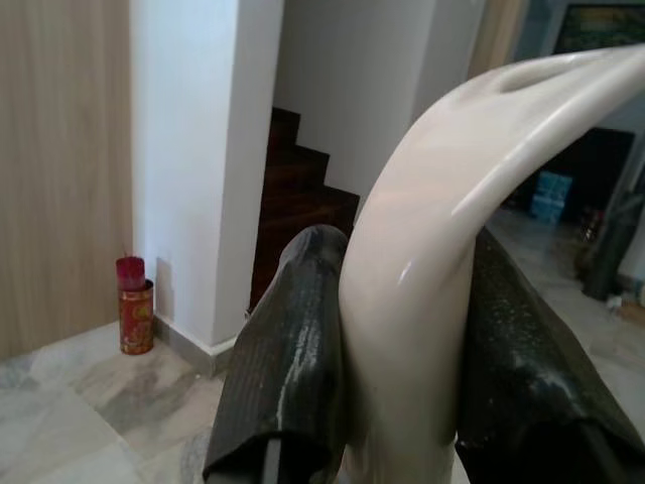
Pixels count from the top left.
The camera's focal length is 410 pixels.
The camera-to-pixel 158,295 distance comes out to 130.8 cm.
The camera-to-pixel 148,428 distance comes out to 101.7 cm.
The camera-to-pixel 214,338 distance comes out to 118.6 cm.
